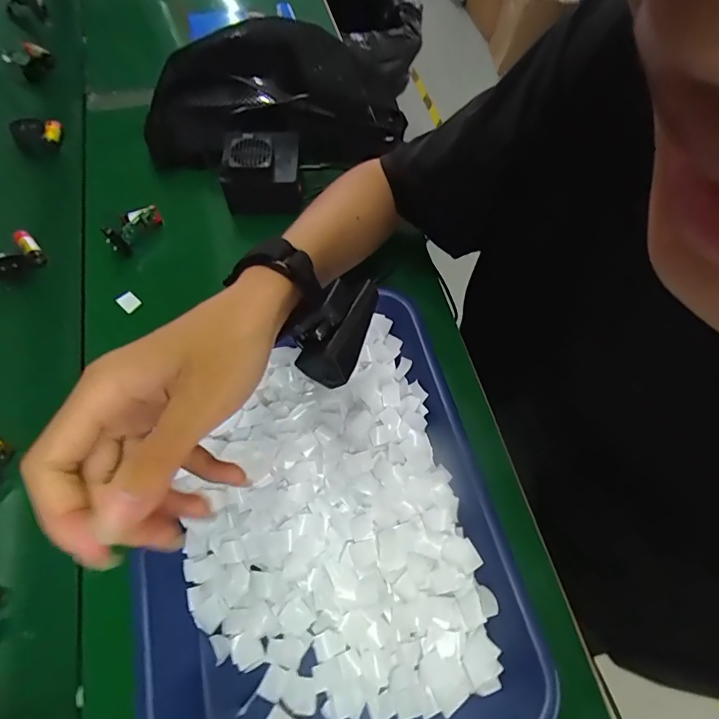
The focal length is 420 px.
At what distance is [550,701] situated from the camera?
0.851 feet

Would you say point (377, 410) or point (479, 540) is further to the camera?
point (377, 410)

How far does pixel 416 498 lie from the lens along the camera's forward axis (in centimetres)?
32.4

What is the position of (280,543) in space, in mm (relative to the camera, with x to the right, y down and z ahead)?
(-58, 135, 312)

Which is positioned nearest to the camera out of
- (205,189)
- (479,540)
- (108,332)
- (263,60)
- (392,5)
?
(479,540)

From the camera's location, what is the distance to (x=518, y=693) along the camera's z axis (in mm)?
271

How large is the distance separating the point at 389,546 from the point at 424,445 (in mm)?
80

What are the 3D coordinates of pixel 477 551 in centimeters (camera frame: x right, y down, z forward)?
(8.6, 13.9, 30.8)

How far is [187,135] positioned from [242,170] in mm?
125

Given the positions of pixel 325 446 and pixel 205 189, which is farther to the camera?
pixel 205 189

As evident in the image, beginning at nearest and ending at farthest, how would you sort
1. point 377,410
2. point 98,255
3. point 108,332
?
point 377,410
point 98,255
point 108,332

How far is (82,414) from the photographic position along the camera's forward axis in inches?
6.71

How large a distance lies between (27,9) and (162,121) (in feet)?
1.088

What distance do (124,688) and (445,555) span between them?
310 millimetres

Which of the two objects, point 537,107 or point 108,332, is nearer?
point 537,107

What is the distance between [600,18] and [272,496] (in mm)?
356

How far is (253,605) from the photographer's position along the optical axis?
30.0 centimetres

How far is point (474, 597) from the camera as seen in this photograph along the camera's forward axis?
29.8 cm

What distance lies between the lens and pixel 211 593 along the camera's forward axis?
0.303 metres

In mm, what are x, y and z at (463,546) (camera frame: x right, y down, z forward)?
(76, 137, 311)

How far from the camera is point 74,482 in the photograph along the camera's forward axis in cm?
17.5

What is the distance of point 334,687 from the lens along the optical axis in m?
0.284

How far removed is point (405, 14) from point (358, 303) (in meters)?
1.090
